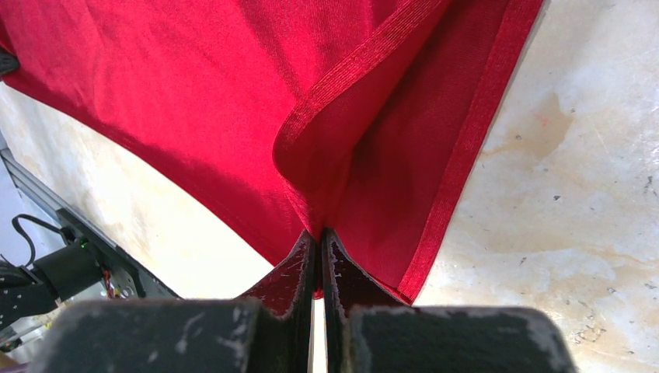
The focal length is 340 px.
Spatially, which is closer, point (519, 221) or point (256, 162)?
point (519, 221)

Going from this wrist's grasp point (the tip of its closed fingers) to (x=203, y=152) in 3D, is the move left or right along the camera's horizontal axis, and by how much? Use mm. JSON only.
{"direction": "left", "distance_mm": 80}

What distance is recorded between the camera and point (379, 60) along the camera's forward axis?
0.385 feet

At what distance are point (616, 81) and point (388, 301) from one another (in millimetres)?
88

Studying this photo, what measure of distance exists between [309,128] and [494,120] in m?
0.067

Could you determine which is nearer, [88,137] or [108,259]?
[88,137]

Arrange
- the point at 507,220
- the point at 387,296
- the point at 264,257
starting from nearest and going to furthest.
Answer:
the point at 387,296 < the point at 507,220 < the point at 264,257

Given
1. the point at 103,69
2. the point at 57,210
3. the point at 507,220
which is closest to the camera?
the point at 507,220

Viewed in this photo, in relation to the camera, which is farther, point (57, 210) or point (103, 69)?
point (57, 210)

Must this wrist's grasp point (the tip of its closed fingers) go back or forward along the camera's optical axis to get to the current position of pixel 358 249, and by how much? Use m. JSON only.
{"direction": "forward", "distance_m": 0.022}

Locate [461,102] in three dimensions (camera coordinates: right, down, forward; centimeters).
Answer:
(4.6, -3.0, 11.6)

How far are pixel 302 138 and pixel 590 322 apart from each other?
0.423 ft

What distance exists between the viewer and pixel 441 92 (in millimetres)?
118

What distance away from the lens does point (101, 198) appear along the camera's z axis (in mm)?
379

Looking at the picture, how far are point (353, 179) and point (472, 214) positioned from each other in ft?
0.173

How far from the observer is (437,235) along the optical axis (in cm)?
14.5

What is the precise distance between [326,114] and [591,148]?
0.088 metres

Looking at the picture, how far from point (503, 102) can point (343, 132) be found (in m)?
0.058

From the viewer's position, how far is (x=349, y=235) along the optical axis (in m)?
0.170

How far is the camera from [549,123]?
10.5 cm

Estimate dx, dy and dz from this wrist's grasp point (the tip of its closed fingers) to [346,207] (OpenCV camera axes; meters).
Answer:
(0.012, -0.012, 0.015)

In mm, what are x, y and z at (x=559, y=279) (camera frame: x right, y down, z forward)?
(85, 34, 123)

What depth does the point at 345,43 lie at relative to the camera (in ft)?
0.437

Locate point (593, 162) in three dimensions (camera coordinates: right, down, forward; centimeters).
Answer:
(8.1, -0.8, 10.3)

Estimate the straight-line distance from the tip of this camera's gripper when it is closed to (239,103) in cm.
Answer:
8.9

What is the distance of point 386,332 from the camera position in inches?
1.25

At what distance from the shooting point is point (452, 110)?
11.9cm
